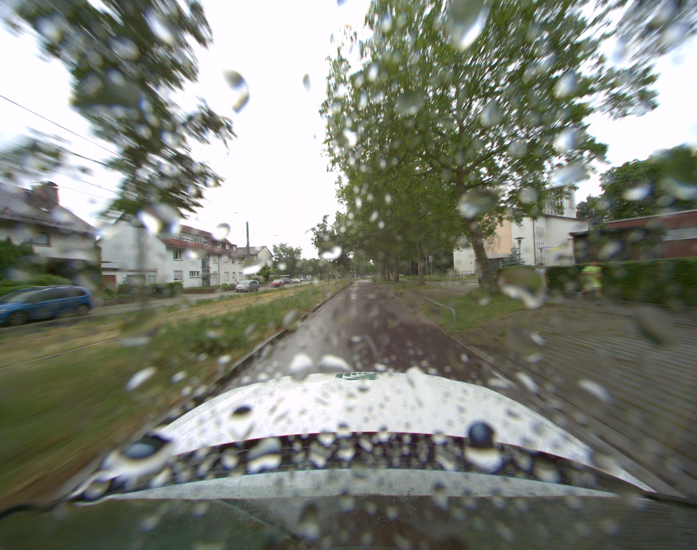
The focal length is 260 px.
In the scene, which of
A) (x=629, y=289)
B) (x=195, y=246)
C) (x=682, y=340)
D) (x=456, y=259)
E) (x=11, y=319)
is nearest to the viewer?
(x=682, y=340)

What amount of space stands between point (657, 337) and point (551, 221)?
6119 centimetres

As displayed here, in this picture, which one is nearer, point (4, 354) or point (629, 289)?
point (4, 354)

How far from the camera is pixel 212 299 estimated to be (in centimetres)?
1904

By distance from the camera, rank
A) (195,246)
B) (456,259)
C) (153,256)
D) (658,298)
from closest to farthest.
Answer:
(658,298) → (153,256) → (195,246) → (456,259)

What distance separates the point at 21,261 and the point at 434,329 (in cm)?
2545

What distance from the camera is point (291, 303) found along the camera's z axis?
11460mm

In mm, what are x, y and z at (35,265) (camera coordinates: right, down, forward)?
(-21435, -520, 17607)

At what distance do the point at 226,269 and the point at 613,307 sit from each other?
49971 millimetres

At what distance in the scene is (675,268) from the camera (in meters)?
7.85

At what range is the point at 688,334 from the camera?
5.05m

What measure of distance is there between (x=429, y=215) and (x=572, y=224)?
1879 inches

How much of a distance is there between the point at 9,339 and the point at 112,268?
3287 cm

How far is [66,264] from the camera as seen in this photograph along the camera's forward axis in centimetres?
2195

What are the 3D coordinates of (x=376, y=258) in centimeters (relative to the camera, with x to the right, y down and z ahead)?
(533, -341, 6159)

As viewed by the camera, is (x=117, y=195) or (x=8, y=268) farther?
(x=8, y=268)

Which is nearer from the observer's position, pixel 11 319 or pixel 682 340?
pixel 682 340

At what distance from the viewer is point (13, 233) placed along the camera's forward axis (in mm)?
18634

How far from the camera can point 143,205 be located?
138 inches

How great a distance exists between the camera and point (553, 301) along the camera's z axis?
976cm

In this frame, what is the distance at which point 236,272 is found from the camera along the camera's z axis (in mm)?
50908

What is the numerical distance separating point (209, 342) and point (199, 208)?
233 cm

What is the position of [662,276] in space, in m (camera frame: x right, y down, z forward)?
(9.67, 0.09, 8.15)
